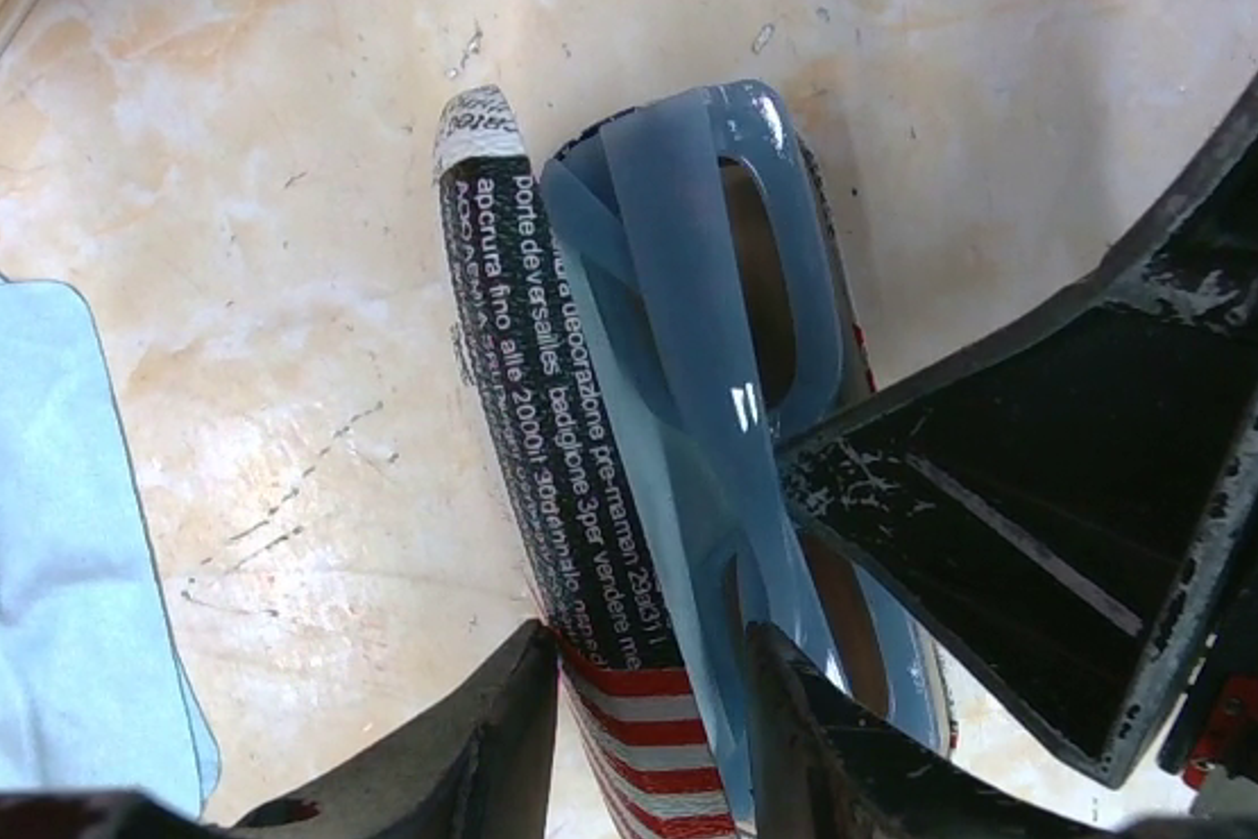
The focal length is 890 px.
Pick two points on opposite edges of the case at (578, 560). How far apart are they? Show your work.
Physical span: about 1.8 cm
Edge pixels: (532, 575), (644, 540)
Apparent span = sqrt((644 - 532)^2 + (575 - 540)^2) = 117 px
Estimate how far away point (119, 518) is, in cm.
20.5
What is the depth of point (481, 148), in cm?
11.4
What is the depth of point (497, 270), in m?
0.116
